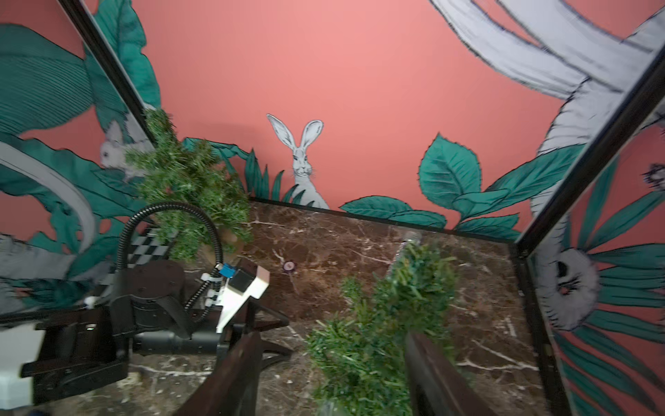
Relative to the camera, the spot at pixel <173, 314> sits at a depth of 28.0 centimeters.
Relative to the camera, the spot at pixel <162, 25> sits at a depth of 57.4 centimeters.
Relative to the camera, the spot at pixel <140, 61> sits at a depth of 65.7 centimeters.
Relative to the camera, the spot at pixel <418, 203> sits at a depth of 70.3 centimeters.
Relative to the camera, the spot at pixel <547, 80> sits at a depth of 43.1 centimeters.
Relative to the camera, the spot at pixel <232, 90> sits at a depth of 63.9 centimeters.
